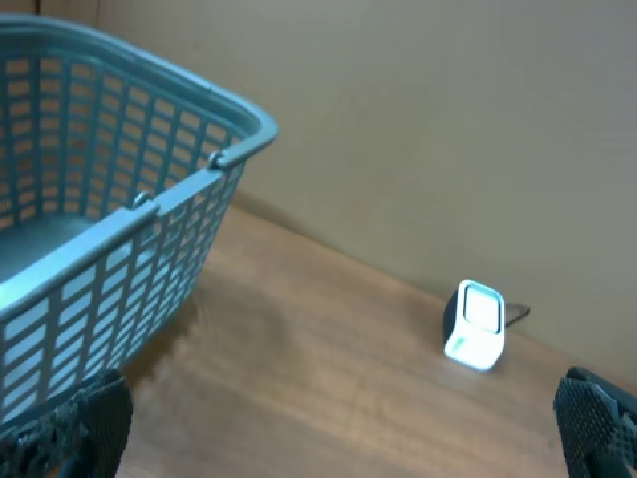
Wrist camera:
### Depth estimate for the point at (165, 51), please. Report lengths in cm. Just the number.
74.4

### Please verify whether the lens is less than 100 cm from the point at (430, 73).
yes

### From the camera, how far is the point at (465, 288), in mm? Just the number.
724

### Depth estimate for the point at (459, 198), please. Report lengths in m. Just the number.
0.735

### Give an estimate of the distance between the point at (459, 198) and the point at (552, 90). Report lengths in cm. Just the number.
21.7

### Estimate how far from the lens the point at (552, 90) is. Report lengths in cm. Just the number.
61.7

